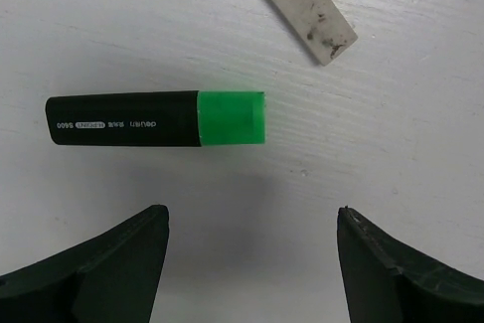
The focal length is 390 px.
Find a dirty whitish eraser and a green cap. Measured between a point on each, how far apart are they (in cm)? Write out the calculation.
Dirty whitish eraser: pixel (303, 0), depth ≈ 17.2 cm
Green cap: pixel (232, 118), depth ≈ 18.7 cm
Difference in the image plane ≈ 6.0 cm
Depth difference = 18.7 − 17.2 = 1.5 cm
Total distance = √(difference in the image plane² + depth difference²) = √(6.0² + 1.5²) = 6.2 cm
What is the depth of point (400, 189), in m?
0.223
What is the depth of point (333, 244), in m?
0.234
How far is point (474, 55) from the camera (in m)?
0.197
